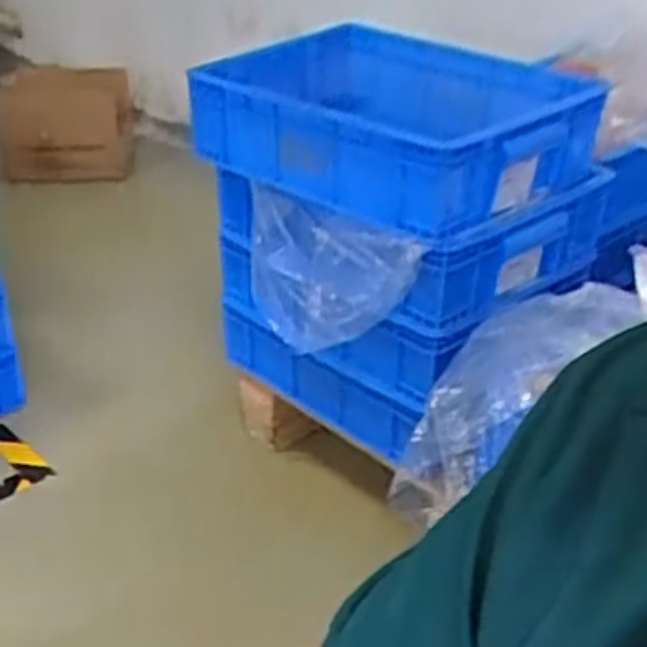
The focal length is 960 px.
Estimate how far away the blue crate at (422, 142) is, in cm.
119.1
